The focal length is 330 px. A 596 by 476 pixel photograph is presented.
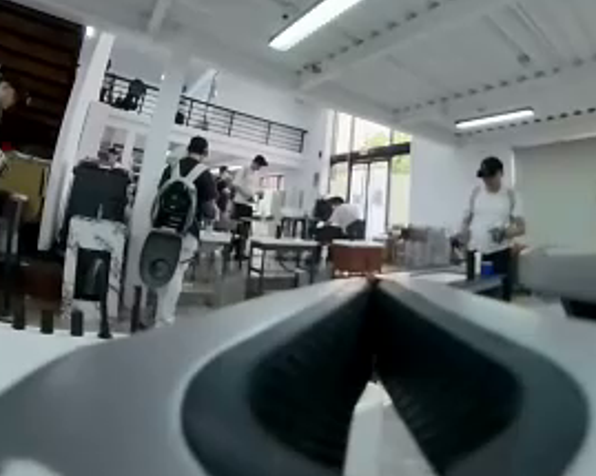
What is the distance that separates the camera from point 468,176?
15.487 feet

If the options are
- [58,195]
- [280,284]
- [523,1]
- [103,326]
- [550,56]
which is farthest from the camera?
[280,284]

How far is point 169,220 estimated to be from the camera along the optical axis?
2673mm

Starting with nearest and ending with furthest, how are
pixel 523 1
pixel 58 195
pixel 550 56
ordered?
1. pixel 523 1
2. pixel 550 56
3. pixel 58 195

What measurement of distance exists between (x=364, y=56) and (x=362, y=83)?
109.8 centimetres

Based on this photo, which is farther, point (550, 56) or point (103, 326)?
point (550, 56)

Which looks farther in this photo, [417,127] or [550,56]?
[417,127]

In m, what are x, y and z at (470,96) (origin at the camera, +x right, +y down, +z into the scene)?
(2.230, -1.730, 3.637)

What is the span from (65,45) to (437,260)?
5.959 m

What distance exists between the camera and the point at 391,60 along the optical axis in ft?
10.134

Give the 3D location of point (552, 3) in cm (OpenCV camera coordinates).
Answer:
(196.9, -168.6, 163.7)

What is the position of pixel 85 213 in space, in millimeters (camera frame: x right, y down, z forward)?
(-2032, -113, 3109)

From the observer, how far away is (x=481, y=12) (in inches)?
67.61

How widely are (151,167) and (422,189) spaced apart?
4.116 m

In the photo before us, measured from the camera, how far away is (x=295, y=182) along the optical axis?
577.5 cm

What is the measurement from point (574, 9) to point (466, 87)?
1.878 metres

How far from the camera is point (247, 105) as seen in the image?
569.9 centimetres

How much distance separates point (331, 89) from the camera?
12.737 feet

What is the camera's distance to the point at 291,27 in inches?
87.30

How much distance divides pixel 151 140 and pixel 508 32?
3561mm

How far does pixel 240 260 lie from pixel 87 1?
129.11 inches

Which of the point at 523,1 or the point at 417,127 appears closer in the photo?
the point at 523,1

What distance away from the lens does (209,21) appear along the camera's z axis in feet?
9.173
